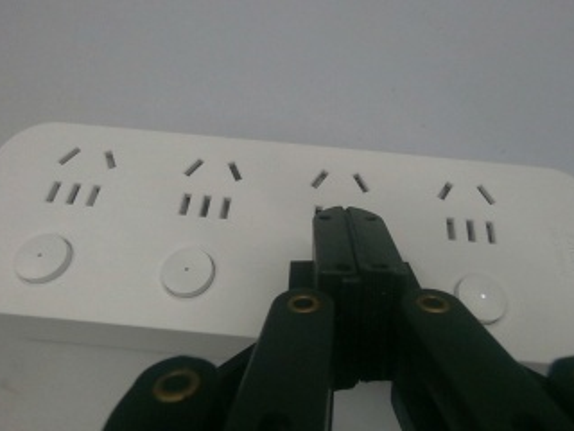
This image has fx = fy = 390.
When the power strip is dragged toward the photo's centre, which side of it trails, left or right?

left

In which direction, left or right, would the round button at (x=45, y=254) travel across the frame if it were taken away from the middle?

left

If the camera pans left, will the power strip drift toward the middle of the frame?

yes

